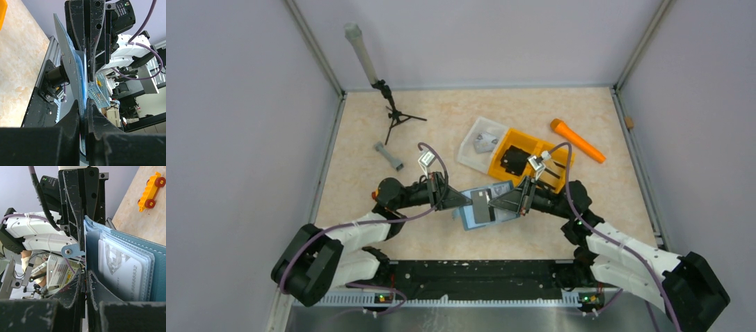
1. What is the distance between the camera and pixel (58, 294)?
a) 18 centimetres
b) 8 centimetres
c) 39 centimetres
b
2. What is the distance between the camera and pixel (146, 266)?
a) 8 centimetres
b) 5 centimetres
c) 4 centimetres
a
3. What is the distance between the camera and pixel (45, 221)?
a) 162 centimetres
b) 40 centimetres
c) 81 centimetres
b
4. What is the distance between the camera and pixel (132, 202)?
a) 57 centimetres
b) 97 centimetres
a
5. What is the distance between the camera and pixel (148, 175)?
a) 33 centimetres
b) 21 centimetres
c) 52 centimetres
c
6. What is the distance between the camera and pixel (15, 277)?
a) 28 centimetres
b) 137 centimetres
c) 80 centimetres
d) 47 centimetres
c
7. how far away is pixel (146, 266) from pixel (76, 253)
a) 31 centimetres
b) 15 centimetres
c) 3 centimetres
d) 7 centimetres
b
